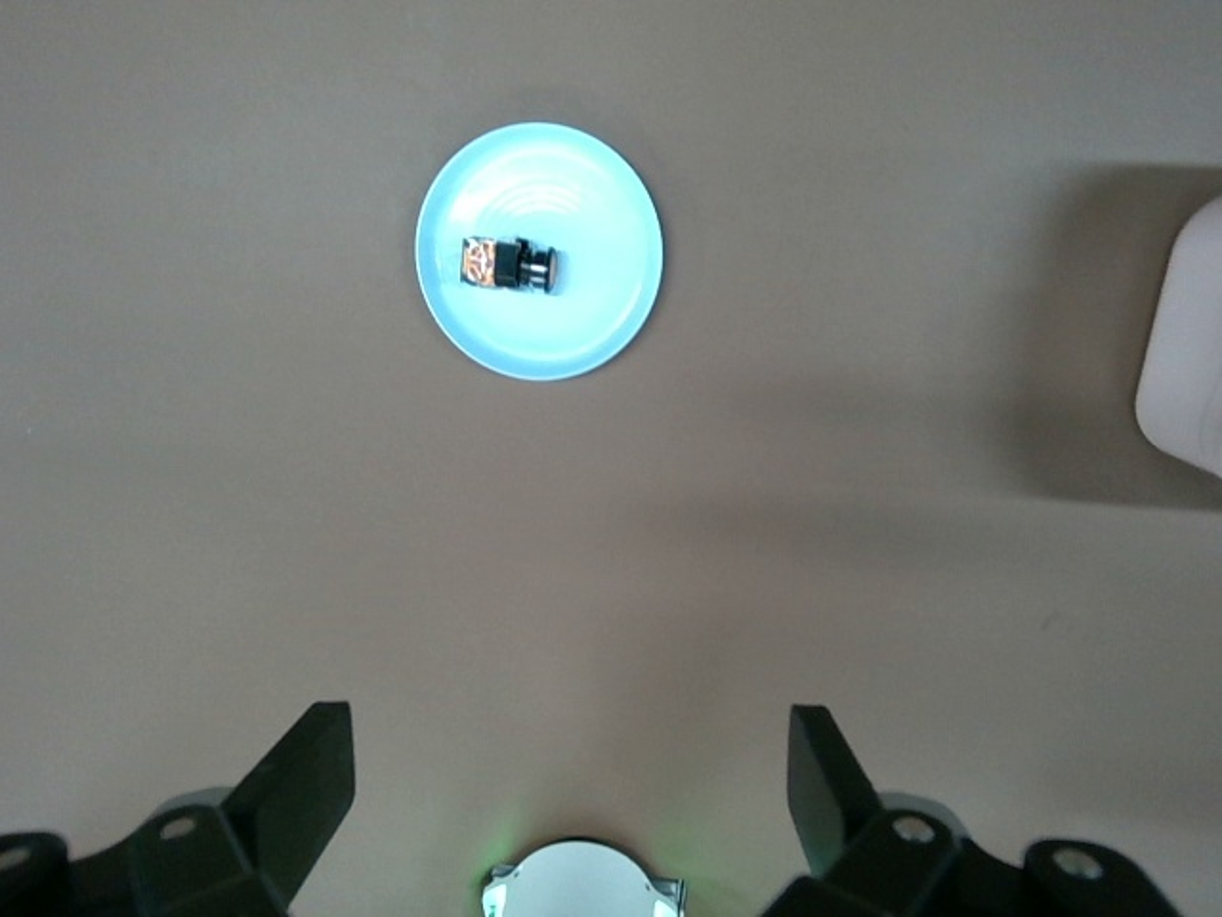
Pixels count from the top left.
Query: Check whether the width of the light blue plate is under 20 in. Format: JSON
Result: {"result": true}
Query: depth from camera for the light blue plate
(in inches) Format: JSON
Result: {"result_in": 21.6}
